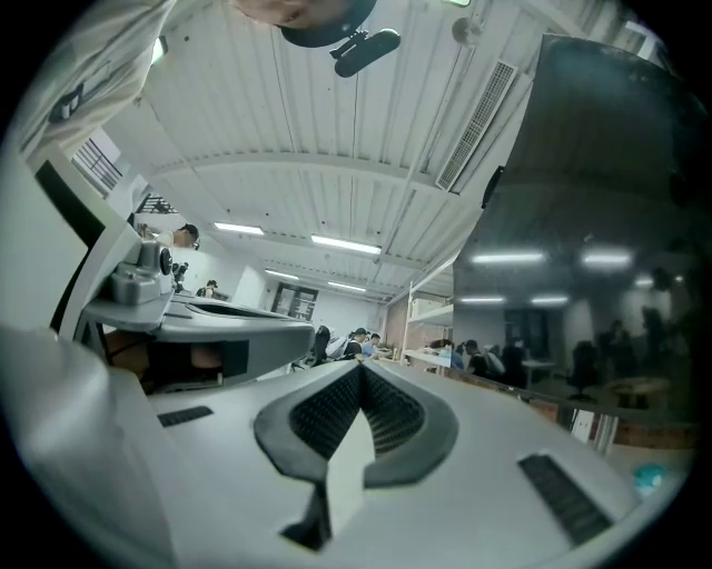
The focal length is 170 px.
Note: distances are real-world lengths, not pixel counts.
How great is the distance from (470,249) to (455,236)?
6.607 feet

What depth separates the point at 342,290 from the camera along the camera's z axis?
5161 millimetres

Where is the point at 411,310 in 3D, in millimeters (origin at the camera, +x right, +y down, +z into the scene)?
(695, 434, 2172)

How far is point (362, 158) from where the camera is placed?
1653 millimetres

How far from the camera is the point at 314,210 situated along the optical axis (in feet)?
8.78

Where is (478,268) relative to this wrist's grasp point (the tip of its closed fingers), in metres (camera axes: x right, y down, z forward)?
(0.561, -0.099, 0.575)

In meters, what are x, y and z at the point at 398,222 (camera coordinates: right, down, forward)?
(0.613, -0.860, 2.488)

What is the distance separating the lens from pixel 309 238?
11.691 ft

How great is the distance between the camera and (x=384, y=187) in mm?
1975

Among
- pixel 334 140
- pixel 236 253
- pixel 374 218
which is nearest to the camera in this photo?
pixel 334 140

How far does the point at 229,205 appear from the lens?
2757 mm

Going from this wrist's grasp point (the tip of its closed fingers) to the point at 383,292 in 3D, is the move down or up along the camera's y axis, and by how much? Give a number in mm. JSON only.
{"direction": "down", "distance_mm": 377}

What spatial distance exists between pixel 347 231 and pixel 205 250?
4.91 m

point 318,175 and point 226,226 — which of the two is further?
point 226,226

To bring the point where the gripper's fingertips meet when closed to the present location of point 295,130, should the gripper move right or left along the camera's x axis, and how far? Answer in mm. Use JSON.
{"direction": "left", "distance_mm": 676}

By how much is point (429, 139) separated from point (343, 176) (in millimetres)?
1100

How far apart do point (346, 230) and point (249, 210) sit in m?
2.02

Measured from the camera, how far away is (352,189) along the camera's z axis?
2.11 m

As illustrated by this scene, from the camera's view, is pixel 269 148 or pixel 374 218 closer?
pixel 269 148

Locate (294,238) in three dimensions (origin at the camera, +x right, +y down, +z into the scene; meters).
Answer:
(-1.459, -0.900, 3.584)

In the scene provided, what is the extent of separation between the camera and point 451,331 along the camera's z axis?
2.13 metres

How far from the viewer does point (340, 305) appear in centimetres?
505.0

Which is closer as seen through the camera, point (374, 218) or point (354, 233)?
point (374, 218)

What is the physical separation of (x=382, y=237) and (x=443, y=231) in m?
1.09

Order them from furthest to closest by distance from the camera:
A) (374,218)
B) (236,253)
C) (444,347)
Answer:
(236,253) > (374,218) > (444,347)

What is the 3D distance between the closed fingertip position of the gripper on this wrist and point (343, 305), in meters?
5.03

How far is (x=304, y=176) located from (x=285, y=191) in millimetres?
520
